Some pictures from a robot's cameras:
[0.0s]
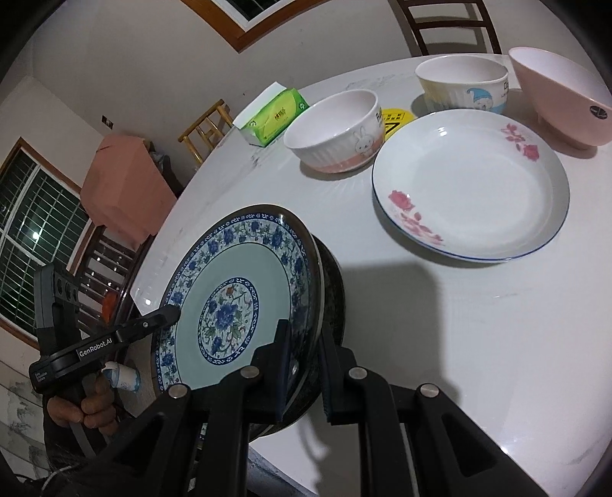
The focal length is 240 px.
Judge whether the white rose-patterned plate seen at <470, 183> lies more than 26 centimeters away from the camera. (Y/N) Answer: N
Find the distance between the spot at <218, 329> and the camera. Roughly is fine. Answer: The estimated depth of the spot at <218, 329> from the camera is 17 centimeters.
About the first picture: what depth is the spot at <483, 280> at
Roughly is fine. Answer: The depth of the spot at <483, 280> is 12 centimeters.
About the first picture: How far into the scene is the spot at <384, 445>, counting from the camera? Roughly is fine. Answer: The camera depth at the spot at <384, 445> is 4 centimeters.
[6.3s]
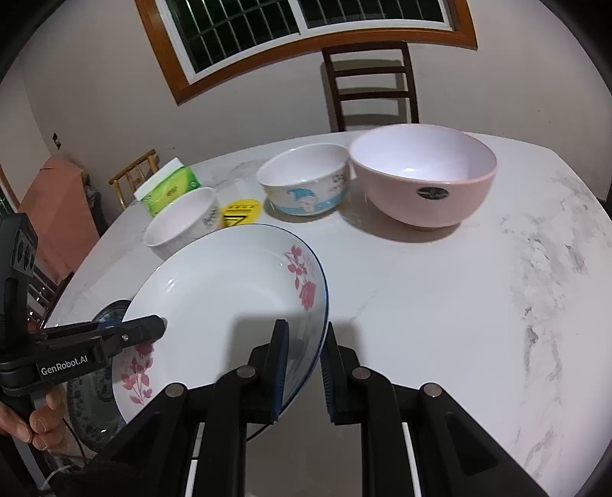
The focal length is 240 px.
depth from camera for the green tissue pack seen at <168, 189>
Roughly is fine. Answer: The distance between the lens and the green tissue pack seen at <168, 189> is 43 centimeters.
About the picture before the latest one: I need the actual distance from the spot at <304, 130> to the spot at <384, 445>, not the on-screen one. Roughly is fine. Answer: The distance separating the spot at <304, 130> and the spot at <384, 445> is roughly 30 centimeters.
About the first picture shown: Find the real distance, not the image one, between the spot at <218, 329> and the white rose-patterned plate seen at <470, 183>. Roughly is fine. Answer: The direct distance between the spot at <218, 329> and the white rose-patterned plate seen at <470, 183> works out to 24 centimeters.
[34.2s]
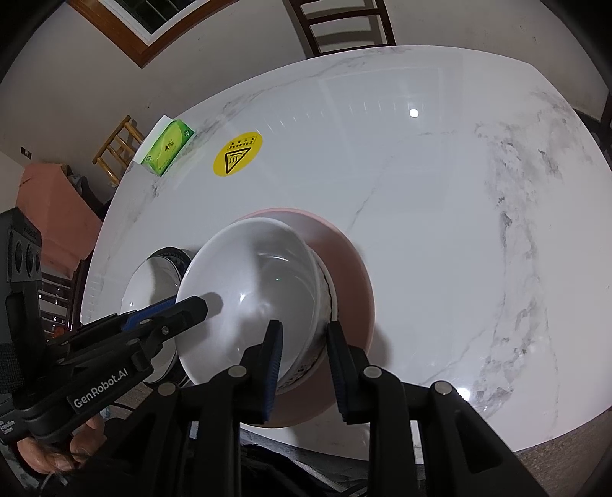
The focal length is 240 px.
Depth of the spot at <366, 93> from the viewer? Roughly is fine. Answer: The spot at <366, 93> is at a depth of 29 centimeters.
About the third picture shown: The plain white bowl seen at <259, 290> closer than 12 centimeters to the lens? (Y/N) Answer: N
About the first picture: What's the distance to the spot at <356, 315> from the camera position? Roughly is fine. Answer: The distance between the lens and the spot at <356, 315> is 17 centimeters.
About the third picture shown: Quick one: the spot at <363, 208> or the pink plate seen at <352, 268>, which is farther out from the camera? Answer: Comparing how far the pink plate seen at <352, 268> and the spot at <363, 208> are from the camera, the farther is the spot at <363, 208>.
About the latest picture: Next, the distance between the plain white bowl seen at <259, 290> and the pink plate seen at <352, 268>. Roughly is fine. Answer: The estimated distance from the pink plate seen at <352, 268> to the plain white bowl seen at <259, 290> is 7 centimeters.
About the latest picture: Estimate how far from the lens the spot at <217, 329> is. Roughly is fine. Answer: The spot at <217, 329> appears at a camera distance of 16 centimeters.
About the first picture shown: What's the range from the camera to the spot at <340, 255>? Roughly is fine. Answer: The spot at <340, 255> sits 20 centimeters from the camera.
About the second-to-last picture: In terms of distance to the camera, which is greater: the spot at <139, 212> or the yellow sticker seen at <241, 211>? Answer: Of the spot at <139, 212> and the yellow sticker seen at <241, 211>, the one with the larger depth is the spot at <139, 212>.
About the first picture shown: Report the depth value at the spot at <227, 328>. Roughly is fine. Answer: Looking through the camera, the spot at <227, 328> is about 17 centimeters away.
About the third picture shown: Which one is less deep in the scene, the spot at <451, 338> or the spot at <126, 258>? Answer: The spot at <451, 338> and the spot at <126, 258> differ in depth, and the closer of them is the spot at <451, 338>.
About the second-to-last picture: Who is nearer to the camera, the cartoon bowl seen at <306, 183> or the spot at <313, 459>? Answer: Of the cartoon bowl seen at <306, 183> and the spot at <313, 459>, the one in front from the camera's view is the spot at <313, 459>.
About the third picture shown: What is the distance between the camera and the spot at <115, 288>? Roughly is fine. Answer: The z-distance from the camera to the spot at <115, 288> is 39 centimeters.
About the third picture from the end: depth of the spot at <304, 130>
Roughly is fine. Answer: The distance between the lens and the spot at <304, 130> is 26 centimeters.
